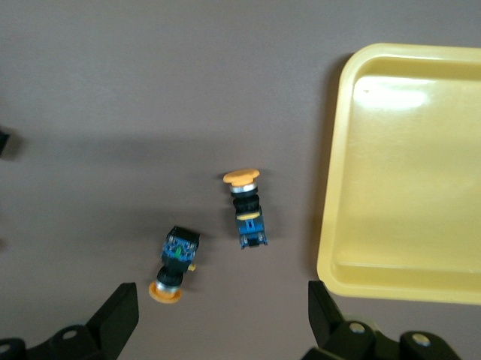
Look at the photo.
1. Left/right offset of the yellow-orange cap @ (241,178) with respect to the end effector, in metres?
0.012 metres right
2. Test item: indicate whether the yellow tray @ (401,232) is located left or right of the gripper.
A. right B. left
A.
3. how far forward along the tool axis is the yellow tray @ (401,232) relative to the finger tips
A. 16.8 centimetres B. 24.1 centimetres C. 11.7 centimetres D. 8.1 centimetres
A.
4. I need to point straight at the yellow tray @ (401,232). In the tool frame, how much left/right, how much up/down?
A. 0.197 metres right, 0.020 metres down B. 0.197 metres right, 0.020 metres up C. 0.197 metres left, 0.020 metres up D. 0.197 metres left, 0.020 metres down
A.
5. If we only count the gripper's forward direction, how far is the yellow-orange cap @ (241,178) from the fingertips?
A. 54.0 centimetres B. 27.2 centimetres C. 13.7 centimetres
C.
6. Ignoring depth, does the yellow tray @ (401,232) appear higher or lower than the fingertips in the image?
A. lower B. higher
B.
